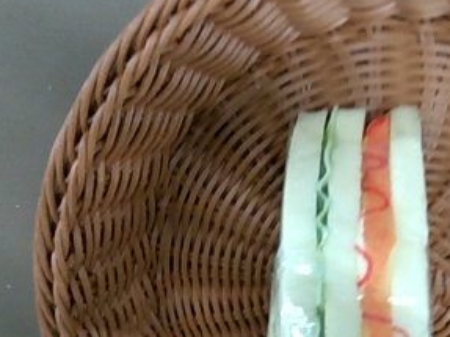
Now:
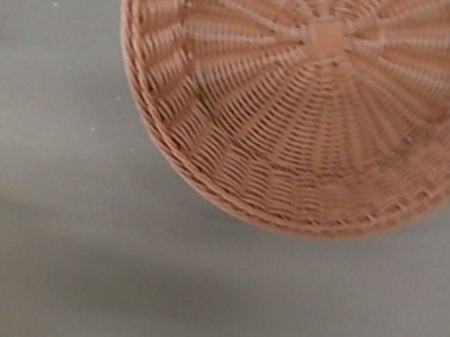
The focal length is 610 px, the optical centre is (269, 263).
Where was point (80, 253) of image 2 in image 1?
out of view
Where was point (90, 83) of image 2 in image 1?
out of view
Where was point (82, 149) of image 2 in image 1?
out of view
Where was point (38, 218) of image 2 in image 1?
out of view
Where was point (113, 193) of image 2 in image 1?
out of view
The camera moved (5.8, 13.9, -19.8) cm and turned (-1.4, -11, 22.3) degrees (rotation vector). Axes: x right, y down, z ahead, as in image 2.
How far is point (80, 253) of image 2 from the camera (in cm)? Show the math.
In image 1: out of view, so can't triangulate
Depth ≈ 57.2 cm
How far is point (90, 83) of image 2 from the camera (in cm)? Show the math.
In image 1: out of view, so can't triangulate
Depth ≈ 50.0 cm
